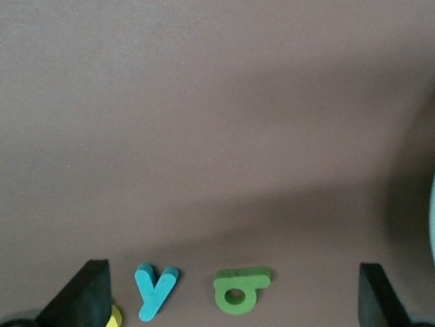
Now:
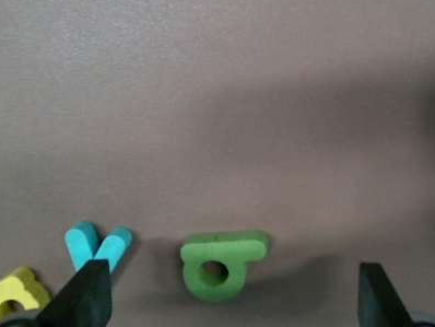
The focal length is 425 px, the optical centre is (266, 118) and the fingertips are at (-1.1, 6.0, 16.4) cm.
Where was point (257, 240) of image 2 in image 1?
[264, 274]
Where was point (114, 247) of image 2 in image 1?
[167, 282]
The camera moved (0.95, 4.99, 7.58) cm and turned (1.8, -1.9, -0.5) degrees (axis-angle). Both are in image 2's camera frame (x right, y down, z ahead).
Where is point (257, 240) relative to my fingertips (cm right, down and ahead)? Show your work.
In image 1: (264, 274)
Lens distortion: small
With the camera's turn undone = (264, 274) rotated by (-1.8, 1.9, 0.5) degrees = (277, 289)
Parallax in y = 289 - 240 = 49 px
Pixels from centre = 289 - 118 = 171 px
Depth = (focal length × move down - pixels from centre × move ahead) / parallax = (425 × 4.99 - 171 × 7.58) / 49 = (2120.75 - 1296.18) / 49 = 824.57 / 49 = 16.8 cm
Right of the camera = (x - centre x) × depth / focal length = (257 - 266) × 16.8 / 425 = -0.4 cm
Down from the camera = (y - centre y) × depth / focal length = (240 - 118) × 16.8 / 425 = 4.8 cm
From the fingertips = (right, down, depth) - fingertips = (-0.4, 4.8, 16.8) - (-1.1, 6.0, 16.4) = (0.7, -1.2, 0.4) cm
Between the fingers? maybe
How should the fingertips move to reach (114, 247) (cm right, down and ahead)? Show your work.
In image 1: (167, 282)
Lens distortion: small
With the camera's turn undone = (167, 282) rotated by (-1.8, 1.9, 0.5) degrees = (179, 295)
Parallax in x = 179 - 114 = 65 px
Pixels from centre = 179 - 266 = -87 px
Depth = (focal length × move right - pixels from centre × move ahead) / parallax = (425 × 0.95 - (-87) × 7.58) / 65 = (403.75 - (-659.46)) / 65 = 1063.21 / 65 = 16.4 cm
Right of the camera = (x - centre x) × depth / focal length = (114 - 266) × 16.4 / 425 = -5.9 cm
Down from the camera = (y - centre y) × depth / focal length = (247 - 118) × 16.4 / 425 = 5.0 cm
From the fingertips = (right, down, depth) - fingertips = (-5.9, 5.0, 16.4) - (-1.1, 6.0, 16.4) = (-4.8, -1.0, 0.0) cm
Between the fingers? maybe
